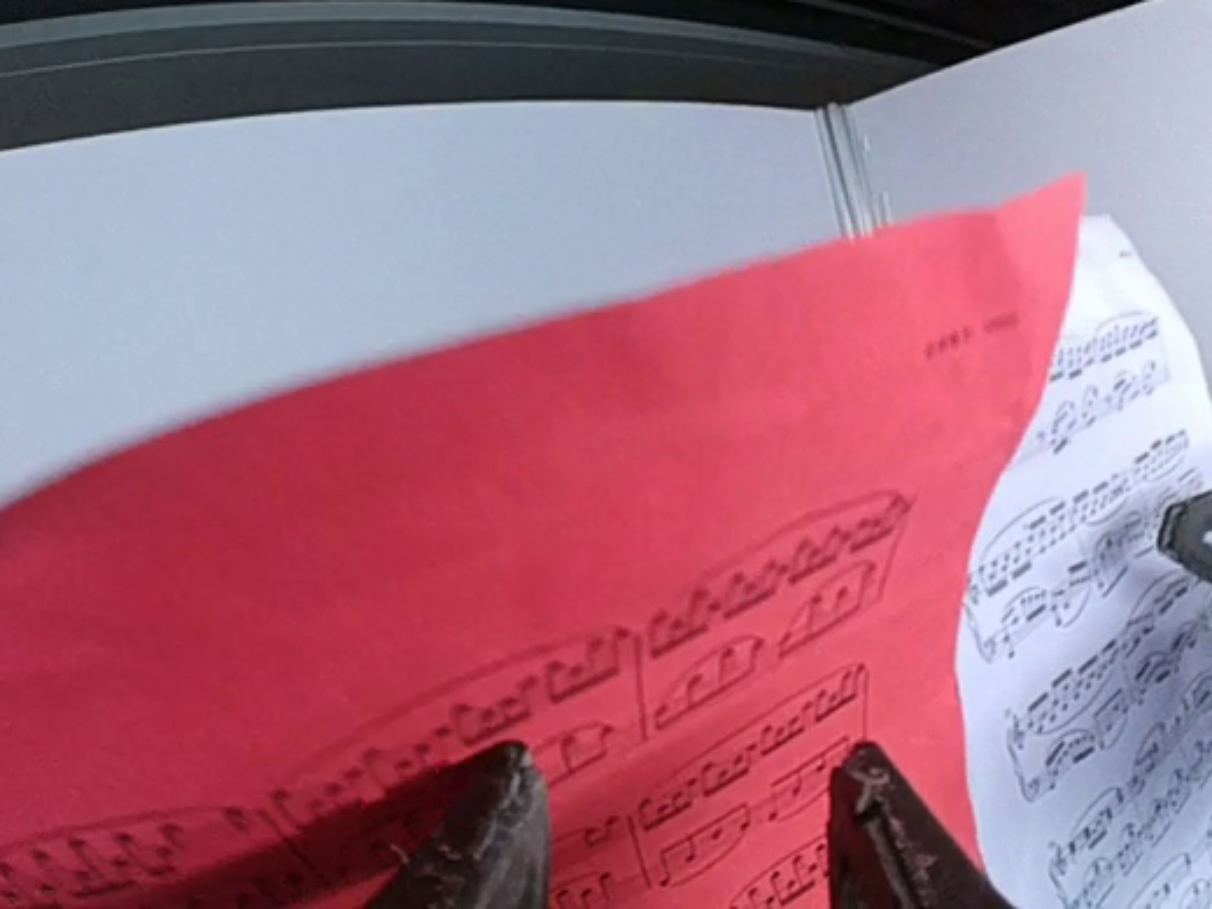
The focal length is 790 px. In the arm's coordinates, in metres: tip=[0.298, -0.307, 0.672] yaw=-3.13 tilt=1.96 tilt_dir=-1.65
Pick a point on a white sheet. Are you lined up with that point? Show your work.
White sheet: at (1138, 779)
Where the gripper would land, going straight down: (687, 780)
Gap right in the picture ≈ 0.126 m
Gap up in the picture ≈ 0.105 m
Picture right, in the arm's axes = (cos(yaw), sin(yaw)) = (cos(-3.13), sin(-3.13)) = (-1.000, -0.012)
Picture up, in the arm's axes = (-sin(yaw), cos(yaw)) = (0.012, -1.000)
Move = gap right × picture right + gap up × picture up = 0.126 × (-1.000, -0.012) + 0.105 × (0.012, -1.000) = (-0.125, -0.107) m
New position = tip + move = (0.298, -0.307) + (-0.125, -0.107) = (0.173, -0.414) m
Length of the move = √((-0.125)² + (-0.107)²) = 0.165 m
Lined up (within 0.02 m)? 0.165 ≥ 0.02, so no
